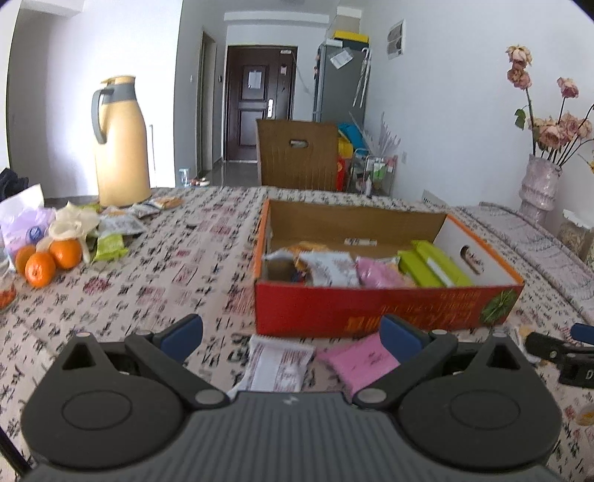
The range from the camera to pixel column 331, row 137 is 1.23 m.
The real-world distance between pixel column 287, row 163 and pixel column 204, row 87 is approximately 3.13 m.
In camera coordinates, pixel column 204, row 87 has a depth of 3.35 m.
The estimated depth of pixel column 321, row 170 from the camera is 1.25 m.
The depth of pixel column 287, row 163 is 1.20 m.
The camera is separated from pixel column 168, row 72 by 2.10 m.
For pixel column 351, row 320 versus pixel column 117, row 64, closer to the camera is pixel column 351, row 320.
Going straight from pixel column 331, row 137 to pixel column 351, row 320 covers 1.14 m.
